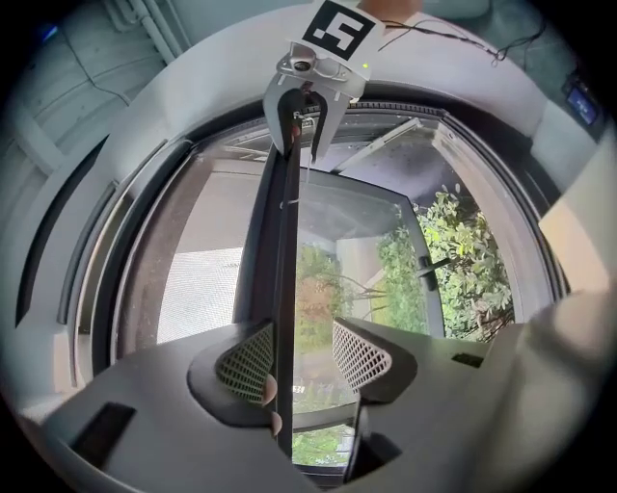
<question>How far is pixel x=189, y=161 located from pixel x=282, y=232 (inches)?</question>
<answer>16.7 in</answer>
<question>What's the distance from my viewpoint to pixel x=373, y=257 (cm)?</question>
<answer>42.2 cm</answer>
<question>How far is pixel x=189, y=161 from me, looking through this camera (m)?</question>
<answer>0.306 m</answer>
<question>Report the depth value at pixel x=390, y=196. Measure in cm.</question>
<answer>52.8 cm</answer>
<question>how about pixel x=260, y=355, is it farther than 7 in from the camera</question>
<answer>No</answer>
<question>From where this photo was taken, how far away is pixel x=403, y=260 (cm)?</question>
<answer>44.9 cm</answer>
